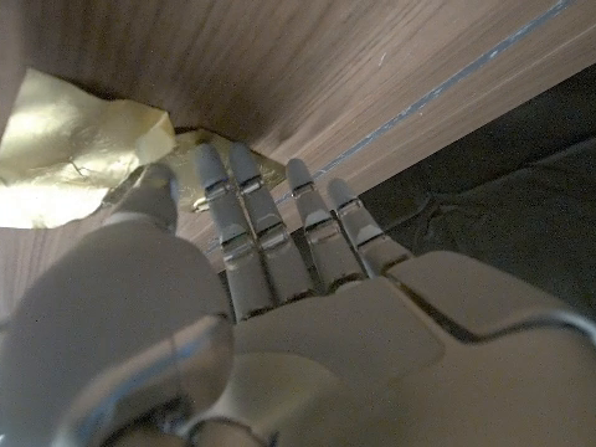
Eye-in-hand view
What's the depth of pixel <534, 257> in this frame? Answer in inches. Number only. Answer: 17.2
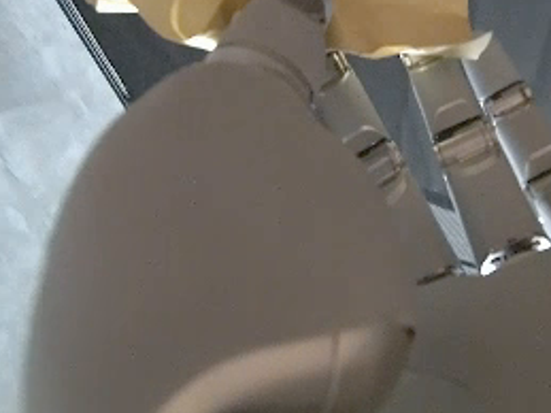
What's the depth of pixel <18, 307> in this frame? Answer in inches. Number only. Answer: 48.0
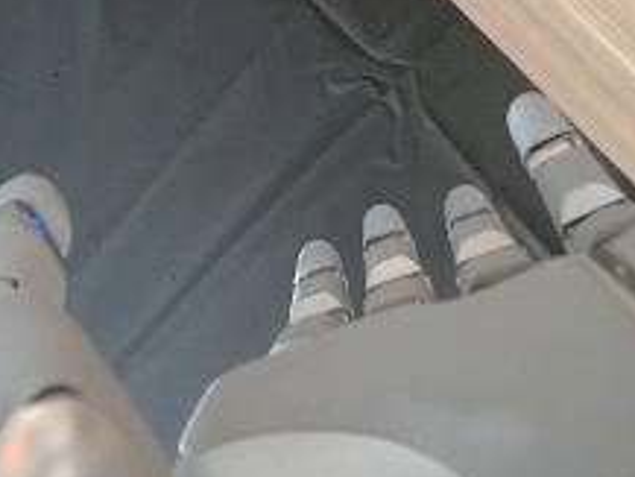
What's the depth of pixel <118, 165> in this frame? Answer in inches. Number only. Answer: 23.5
